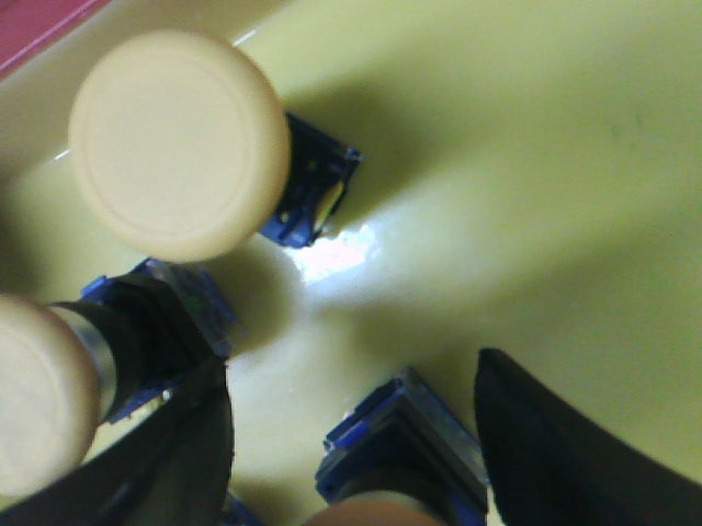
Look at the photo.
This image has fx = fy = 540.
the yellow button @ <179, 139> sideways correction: Left 3.1cm
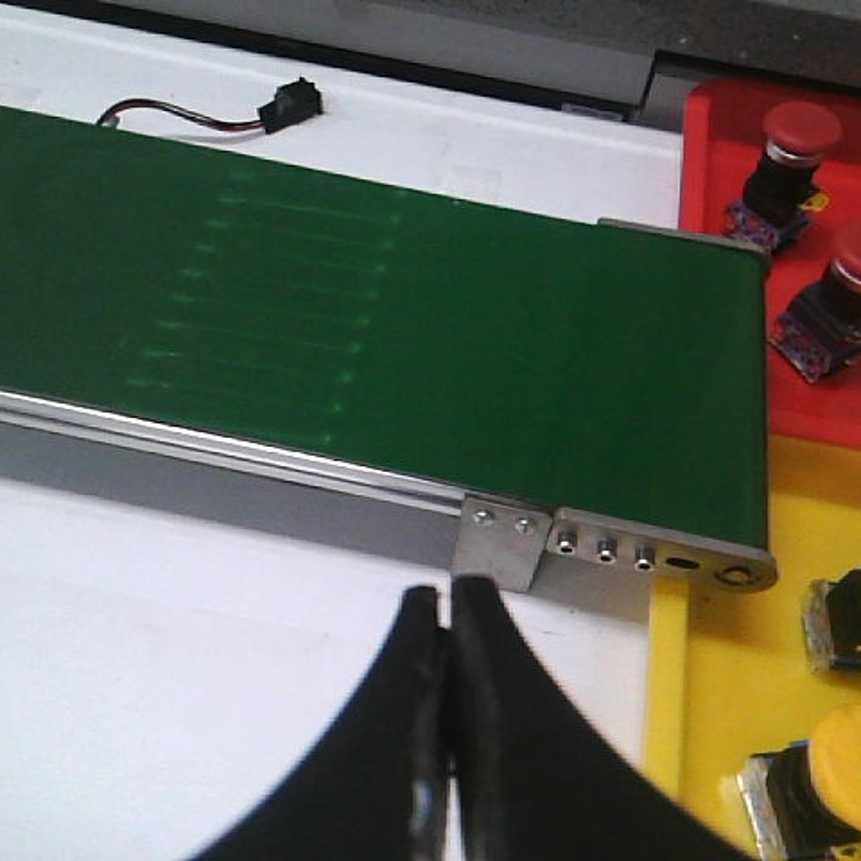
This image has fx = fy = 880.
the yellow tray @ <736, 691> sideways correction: Right 11.4cm
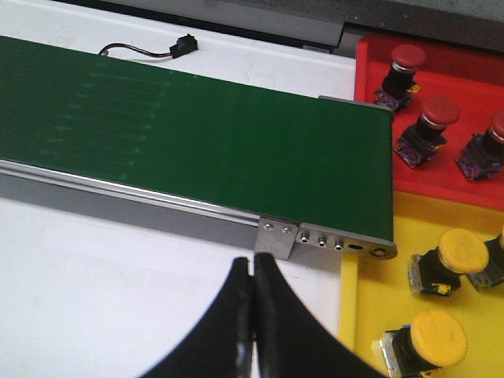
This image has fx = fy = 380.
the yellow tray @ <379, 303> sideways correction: Right 11.4cm
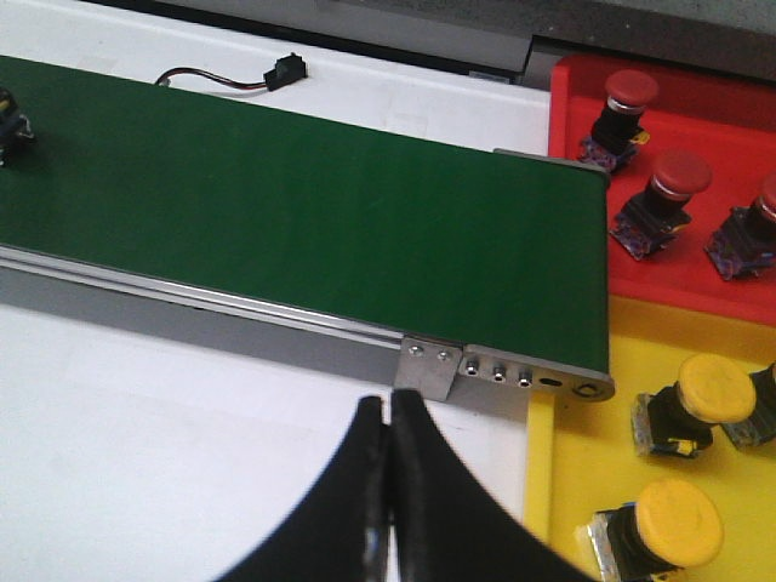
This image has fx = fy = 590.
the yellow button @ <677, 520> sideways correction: Right 12.5cm
